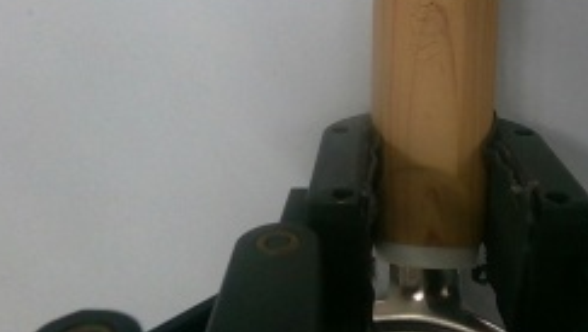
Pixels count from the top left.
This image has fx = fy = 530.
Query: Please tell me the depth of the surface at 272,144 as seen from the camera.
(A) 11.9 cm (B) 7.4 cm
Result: A
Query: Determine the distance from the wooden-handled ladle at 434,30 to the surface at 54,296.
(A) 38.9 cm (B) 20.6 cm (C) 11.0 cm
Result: C
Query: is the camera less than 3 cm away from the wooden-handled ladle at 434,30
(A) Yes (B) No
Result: B
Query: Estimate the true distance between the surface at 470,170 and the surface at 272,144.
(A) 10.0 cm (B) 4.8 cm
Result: B
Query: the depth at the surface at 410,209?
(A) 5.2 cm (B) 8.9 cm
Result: B
